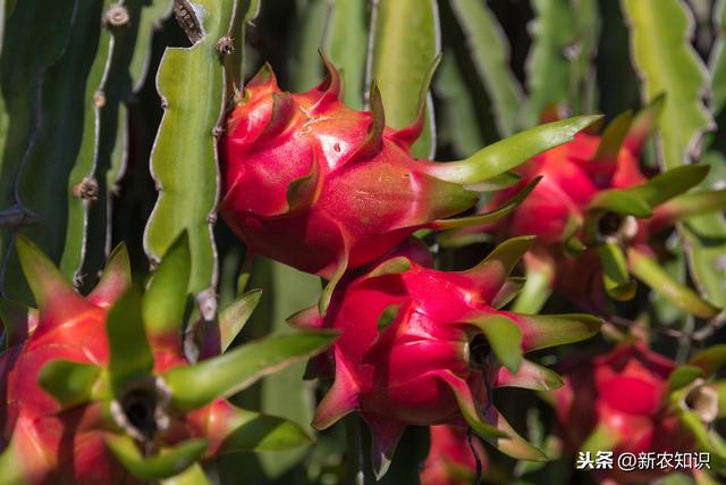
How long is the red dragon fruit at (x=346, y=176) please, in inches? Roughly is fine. My estimate is 7 inches.
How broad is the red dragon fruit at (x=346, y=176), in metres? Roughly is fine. Close to 0.10 metres.
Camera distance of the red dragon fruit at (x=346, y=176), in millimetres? Roughly 687 millimetres from the viewpoint.
